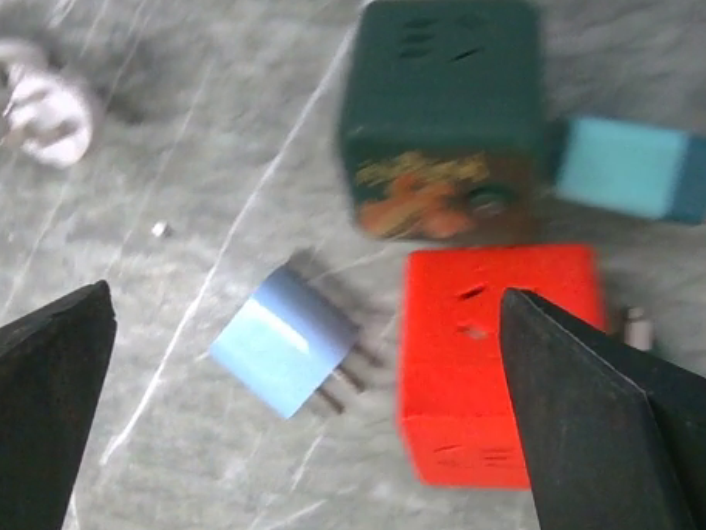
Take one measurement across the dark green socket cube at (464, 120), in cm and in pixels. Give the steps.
Real size ≈ 5.4 cm
Opposite edges: (340, 120), (544, 120)
Size in the image = 544 − 340 = 204 px
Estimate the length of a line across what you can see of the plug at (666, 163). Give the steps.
Real size ≈ 2.7 cm
Opposite edges: (656, 220), (672, 130)
Size in the image = √((672 − 656)² + (220 − 130)²) = 91 px
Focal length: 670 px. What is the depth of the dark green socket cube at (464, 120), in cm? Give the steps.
Distance = focal length × real size ÷ size in the image = 670 × 5.4 ÷ 204 = 17.7 cm
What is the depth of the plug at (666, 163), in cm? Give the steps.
Distance = focal length × real size ÷ size in the image = 670 × 2.7 ÷ 91 = 19.9 cm
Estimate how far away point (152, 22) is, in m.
0.268
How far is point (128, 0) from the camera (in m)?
0.269
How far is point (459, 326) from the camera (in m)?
0.198
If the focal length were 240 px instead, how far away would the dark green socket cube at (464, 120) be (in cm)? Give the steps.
Distance = focal length × real size ÷ size in the image = 240 × 5.4 ÷ 204 = 6.4 cm
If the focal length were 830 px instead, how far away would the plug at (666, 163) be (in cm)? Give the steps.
Distance = focal length × real size ÷ size in the image = 830 × 2.7 ÷ 91 = 24.6 cm
